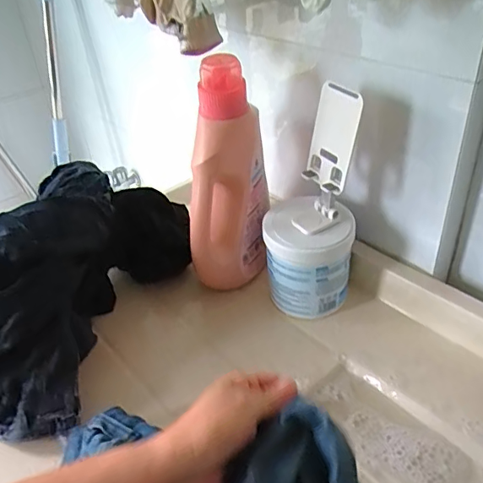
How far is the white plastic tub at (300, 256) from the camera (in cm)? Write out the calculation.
Endpoints: (308, 196), (308, 319)
Actual size ≈ 16.1 cm
Apparent size = 319 − 196 = 123 px
Focal length ≈ 490 px
Distance = focal length × actual size / apparent size = 490 × 16.1 / 123 = 64.1 cm
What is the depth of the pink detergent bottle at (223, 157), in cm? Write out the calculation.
Endpoints: (229, 52), (228, 290)
Actual size ≈ 30.2 cm
Apparent size = √((229 − 228)² + (290 − 52)²) = 238 px
Distance = focal length × actual size / apparent size = 490 × 30.2 / 238 = 62.2 cm
